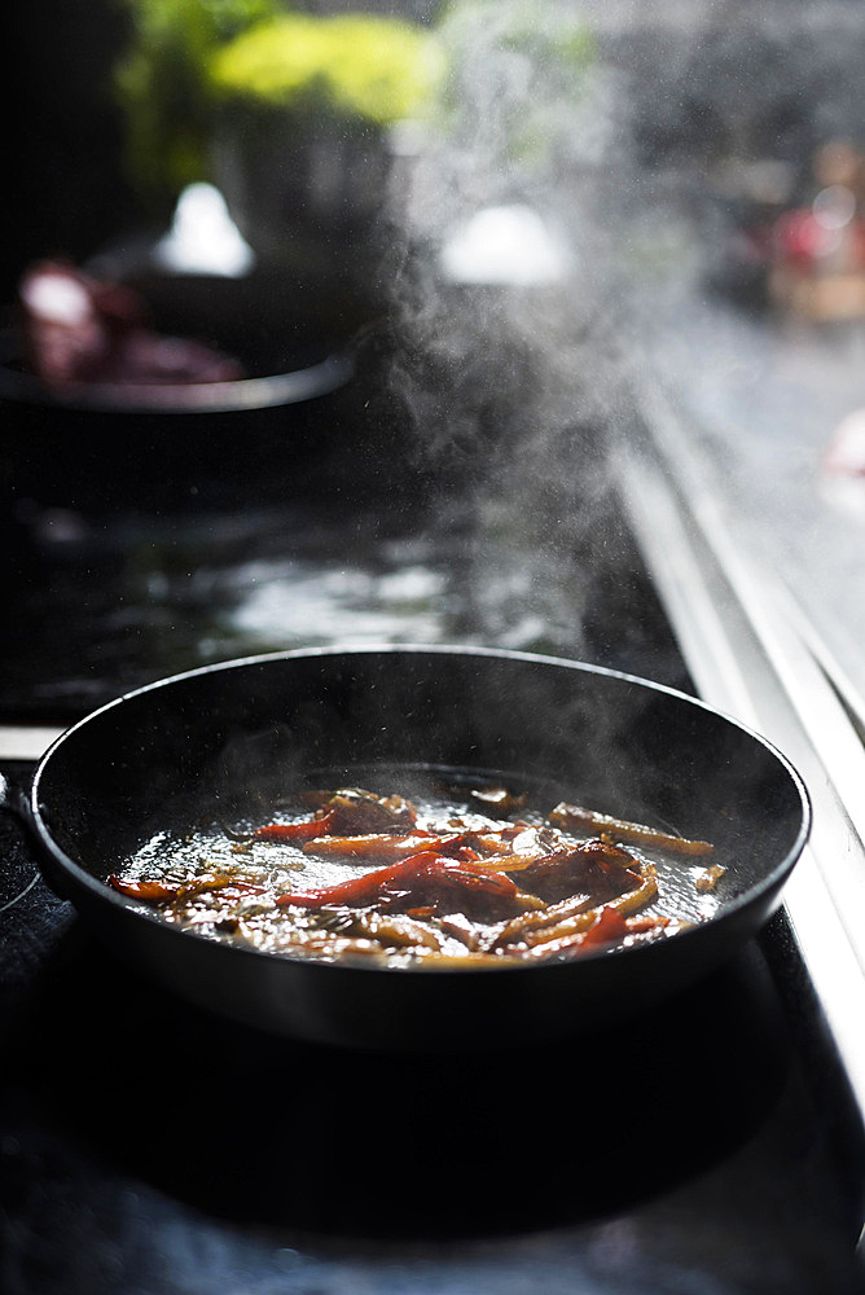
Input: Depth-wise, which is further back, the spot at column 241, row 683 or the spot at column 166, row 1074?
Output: Comparing the spot at column 241, row 683 with the spot at column 166, row 1074, the object at greater depth is the spot at column 241, row 683.
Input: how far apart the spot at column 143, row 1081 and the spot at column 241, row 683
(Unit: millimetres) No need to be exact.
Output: The spot at column 241, row 683 lies at a distance from the spot at column 143, row 1081 of about 226 mm.
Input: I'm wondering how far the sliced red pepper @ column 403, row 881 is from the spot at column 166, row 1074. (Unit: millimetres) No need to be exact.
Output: Between the spot at column 166, row 1074 and the sliced red pepper @ column 403, row 881, the distance is 112 mm.
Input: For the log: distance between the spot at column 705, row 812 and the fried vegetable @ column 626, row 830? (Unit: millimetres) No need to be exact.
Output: The fried vegetable @ column 626, row 830 lies at a distance from the spot at column 705, row 812 of about 43 mm.
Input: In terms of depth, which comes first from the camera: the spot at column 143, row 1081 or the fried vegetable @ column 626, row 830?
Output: Of the spot at column 143, row 1081 and the fried vegetable @ column 626, row 830, the shallower in depth is the spot at column 143, row 1081.
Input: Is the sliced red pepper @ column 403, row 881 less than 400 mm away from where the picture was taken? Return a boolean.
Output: false
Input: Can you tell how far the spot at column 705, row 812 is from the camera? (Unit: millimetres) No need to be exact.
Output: Relative to the camera, the spot at column 705, row 812 sits at a depth of 745 mm.
